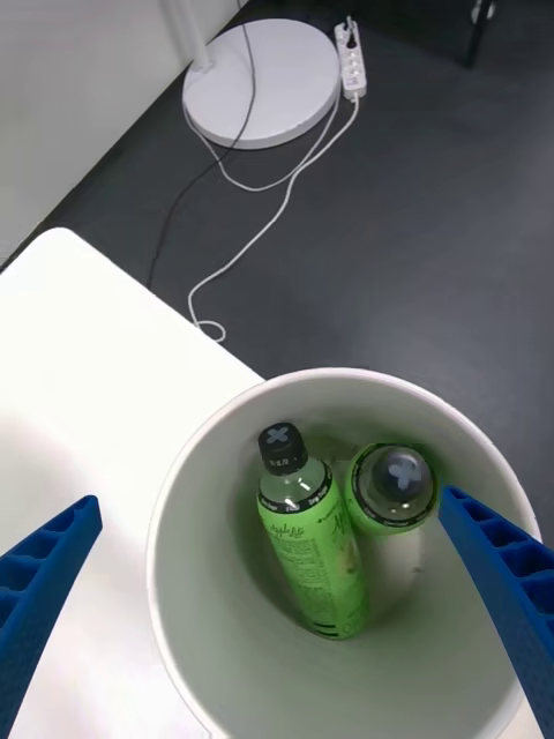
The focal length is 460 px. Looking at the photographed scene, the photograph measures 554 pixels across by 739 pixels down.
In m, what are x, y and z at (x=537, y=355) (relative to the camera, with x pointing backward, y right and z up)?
(-1.173, 0.689, 0.048)

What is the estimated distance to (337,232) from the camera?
55.02 inches

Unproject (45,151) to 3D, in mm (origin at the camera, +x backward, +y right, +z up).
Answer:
(-1466, -741, 724)

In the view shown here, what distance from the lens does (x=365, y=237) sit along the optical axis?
1.38 metres

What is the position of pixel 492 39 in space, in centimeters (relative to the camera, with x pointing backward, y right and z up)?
(-154.6, 75.6, 114.9)

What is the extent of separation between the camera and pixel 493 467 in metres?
0.24

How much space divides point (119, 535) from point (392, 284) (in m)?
1.06

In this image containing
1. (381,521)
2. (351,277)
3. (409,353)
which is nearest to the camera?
(381,521)

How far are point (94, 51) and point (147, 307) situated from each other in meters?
1.31

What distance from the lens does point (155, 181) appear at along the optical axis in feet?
5.21

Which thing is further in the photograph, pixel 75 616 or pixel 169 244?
pixel 169 244

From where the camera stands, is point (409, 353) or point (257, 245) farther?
point (257, 245)

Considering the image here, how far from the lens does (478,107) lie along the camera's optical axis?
146.5cm

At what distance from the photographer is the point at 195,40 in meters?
1.58

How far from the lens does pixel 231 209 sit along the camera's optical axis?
1.49 metres

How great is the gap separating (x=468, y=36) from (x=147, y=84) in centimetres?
114.9

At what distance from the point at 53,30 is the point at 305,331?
111.2cm

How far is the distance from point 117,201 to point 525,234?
4.343 feet

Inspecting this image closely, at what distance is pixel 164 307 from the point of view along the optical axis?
1.867 feet

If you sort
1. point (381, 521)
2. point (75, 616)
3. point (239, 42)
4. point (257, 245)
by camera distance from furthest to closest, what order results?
point (239, 42) → point (257, 245) → point (75, 616) → point (381, 521)

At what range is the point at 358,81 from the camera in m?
1.54

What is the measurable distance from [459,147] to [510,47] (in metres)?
0.45

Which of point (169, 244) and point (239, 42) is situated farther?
point (239, 42)
